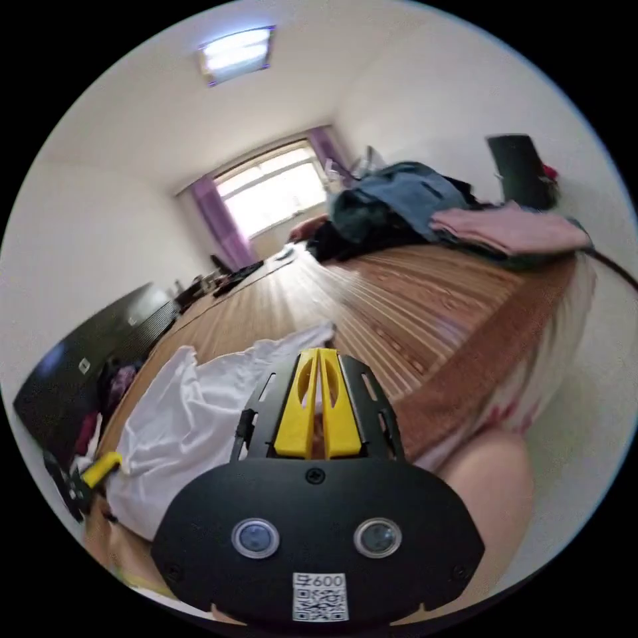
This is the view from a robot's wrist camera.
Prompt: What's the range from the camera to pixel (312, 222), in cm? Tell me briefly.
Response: The camera is separated from pixel (312, 222) by 164.0 cm.

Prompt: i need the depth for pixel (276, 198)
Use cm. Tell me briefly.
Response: Relative to the camera, pixel (276, 198) sits at a depth of 403.7 cm.

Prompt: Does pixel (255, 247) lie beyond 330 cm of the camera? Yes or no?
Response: yes

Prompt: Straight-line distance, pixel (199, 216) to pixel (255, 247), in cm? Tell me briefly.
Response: Pixel (255, 247) lies at a distance from pixel (199, 216) of about 166.9 cm.

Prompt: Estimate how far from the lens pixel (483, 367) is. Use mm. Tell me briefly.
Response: Along the camera's viewing axis, pixel (483, 367) is 167 mm out.

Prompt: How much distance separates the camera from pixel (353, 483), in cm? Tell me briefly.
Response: The distance between the lens and pixel (353, 483) is 4.2 cm.

